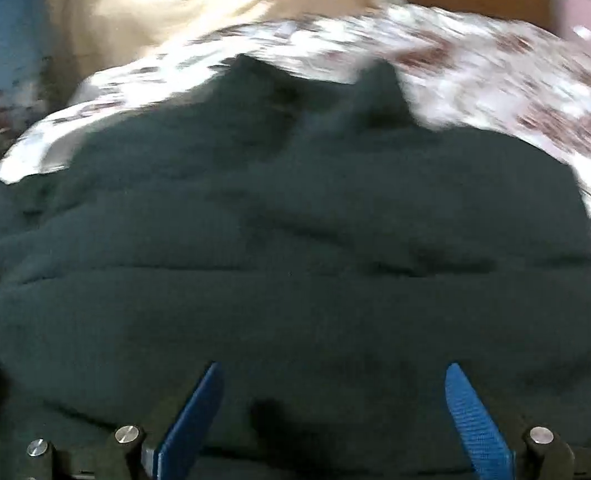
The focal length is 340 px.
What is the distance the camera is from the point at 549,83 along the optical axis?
1.456ft

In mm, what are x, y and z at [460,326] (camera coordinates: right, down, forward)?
(74, 38, 137)

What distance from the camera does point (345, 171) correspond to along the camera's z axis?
235 millimetres

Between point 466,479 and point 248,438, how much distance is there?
0.281 feet

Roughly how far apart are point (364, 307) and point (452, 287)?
46 mm

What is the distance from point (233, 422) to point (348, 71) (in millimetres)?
476

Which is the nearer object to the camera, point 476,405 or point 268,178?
point 476,405

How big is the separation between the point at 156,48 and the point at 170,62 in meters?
0.502

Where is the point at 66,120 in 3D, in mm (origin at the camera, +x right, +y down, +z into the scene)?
(-328, -178, 388)

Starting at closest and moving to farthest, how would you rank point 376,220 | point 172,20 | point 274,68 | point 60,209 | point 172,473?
point 172,473, point 376,220, point 60,209, point 274,68, point 172,20

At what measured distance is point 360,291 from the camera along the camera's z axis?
158mm

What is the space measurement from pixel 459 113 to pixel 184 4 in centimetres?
97.7

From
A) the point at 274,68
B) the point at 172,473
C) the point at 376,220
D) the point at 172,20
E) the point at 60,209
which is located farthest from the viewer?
the point at 172,20

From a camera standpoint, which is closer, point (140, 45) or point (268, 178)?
point (268, 178)

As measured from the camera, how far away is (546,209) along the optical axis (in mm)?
186

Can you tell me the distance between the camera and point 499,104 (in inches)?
14.42

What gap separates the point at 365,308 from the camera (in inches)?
5.92

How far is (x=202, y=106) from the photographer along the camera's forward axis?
30.7 cm

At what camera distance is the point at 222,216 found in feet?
0.669

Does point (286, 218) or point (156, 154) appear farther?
point (156, 154)

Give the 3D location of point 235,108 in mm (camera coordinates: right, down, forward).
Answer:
(-56, -121, 298)

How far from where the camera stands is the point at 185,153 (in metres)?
0.266

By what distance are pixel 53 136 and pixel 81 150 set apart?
5.17 inches
